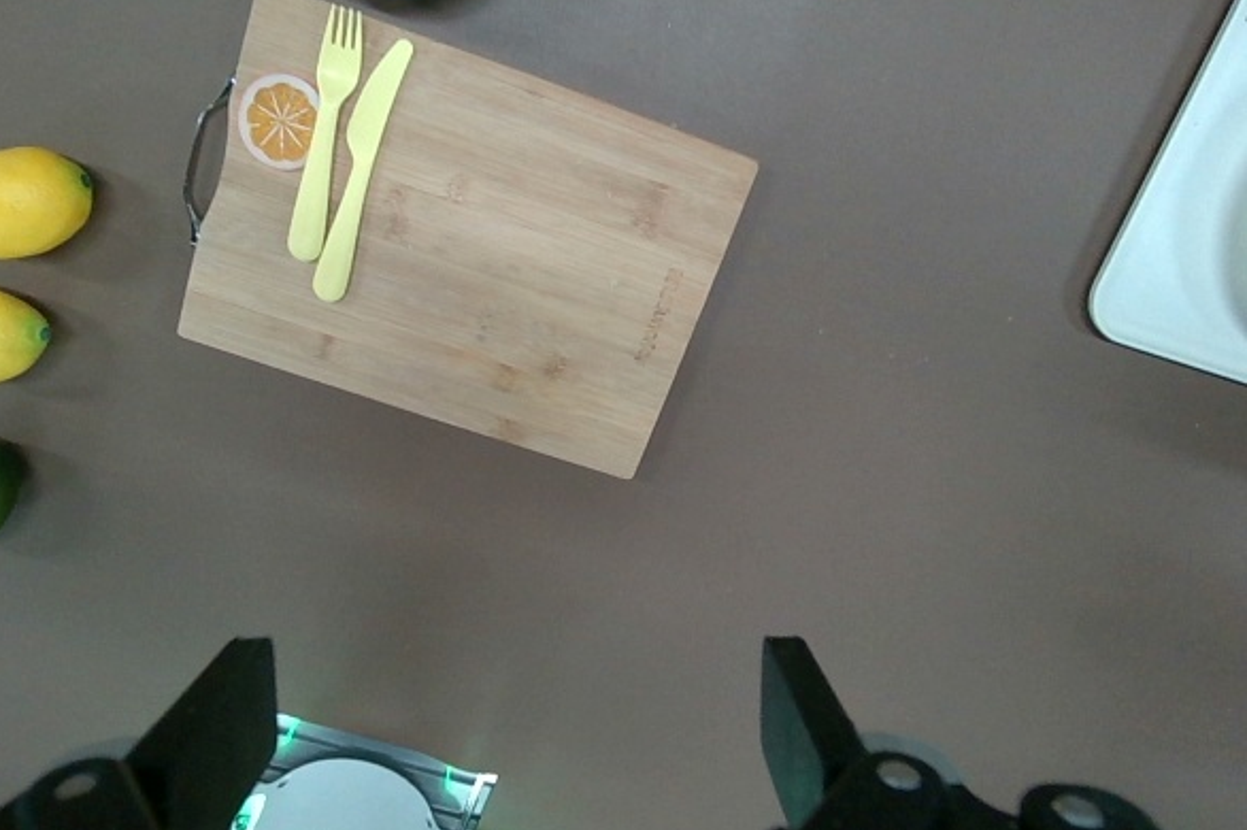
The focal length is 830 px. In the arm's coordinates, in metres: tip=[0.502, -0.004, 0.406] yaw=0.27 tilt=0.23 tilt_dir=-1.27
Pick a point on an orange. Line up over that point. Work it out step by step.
Orange: at (279, 105)
Going straight down, the gripper lands at: (550, 250)
Gap right in the picture ≈ -0.165 m
Gap up in the picture ≈ 0.095 m
Picture right, in the arm's axes = (cos(yaw), sin(yaw)) = (cos(0.27), sin(0.27)) = (0.964, 0.267)
Picture up, in the arm's axes = (-sin(yaw), cos(yaw)) = (-0.267, 0.964)
Move = gap right × picture right + gap up × picture up = -0.165 × (0.964, 0.267) + 0.095 × (-0.267, 0.964) = (-0.184, 0.048) m
Target = tip + move = (0.502, -0.004) + (-0.184, 0.048) = (0.318, 0.044) m
Length of the move = √((-0.184)² + 0.048²) = 0.190 m
Lined up before moving (within 0.02 m)? 0.190 ≥ 0.02, so no
